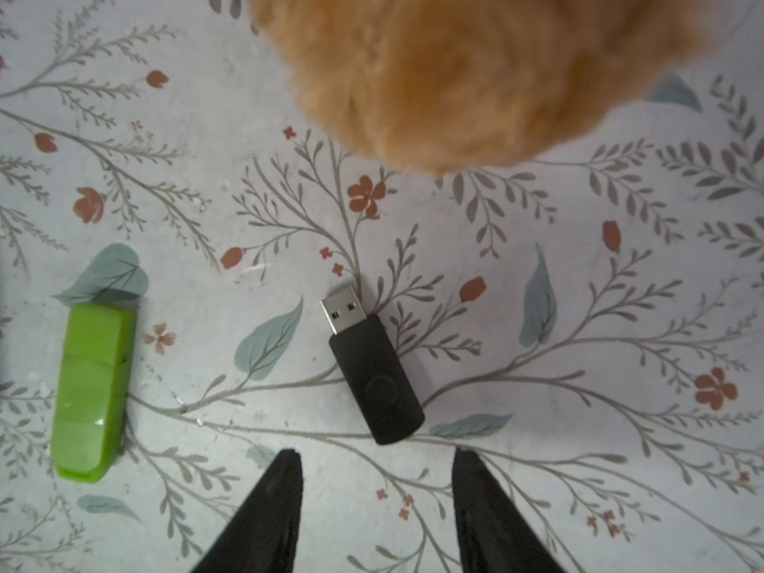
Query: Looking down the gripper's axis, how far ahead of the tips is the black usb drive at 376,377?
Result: 2.6 cm
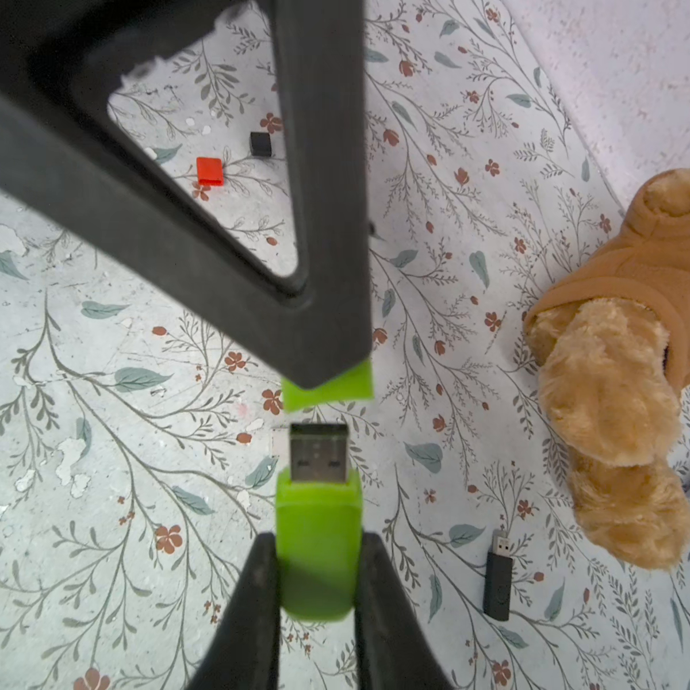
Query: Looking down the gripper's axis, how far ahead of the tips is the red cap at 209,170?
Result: 22.4 cm
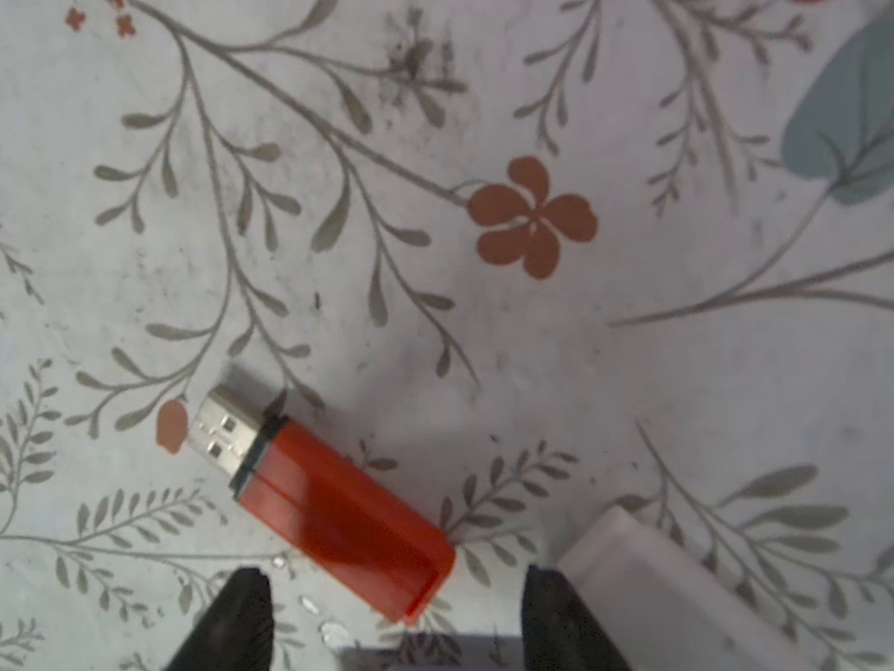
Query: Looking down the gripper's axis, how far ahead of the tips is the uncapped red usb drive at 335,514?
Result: 1.2 cm
